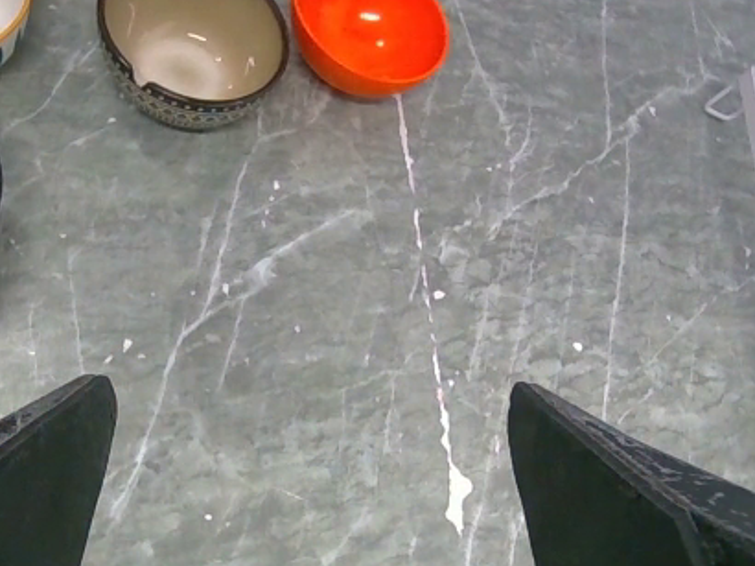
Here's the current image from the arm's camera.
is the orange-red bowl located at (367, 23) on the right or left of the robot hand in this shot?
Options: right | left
right
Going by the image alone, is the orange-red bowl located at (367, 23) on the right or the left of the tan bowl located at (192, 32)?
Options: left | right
right
